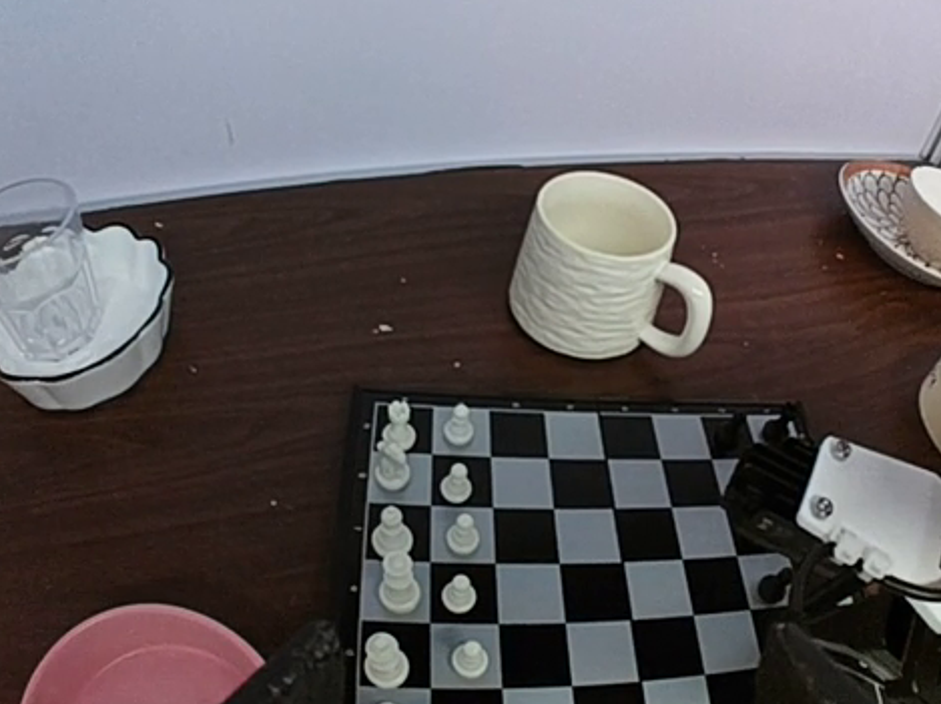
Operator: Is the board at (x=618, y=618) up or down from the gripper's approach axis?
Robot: down
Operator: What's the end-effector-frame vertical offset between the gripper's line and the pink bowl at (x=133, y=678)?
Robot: 6.4 in down
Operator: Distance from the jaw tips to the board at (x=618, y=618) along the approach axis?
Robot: about 5.9 in
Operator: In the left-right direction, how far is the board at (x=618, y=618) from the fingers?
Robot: 1.3 in to the right
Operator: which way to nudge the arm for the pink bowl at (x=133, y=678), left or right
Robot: left
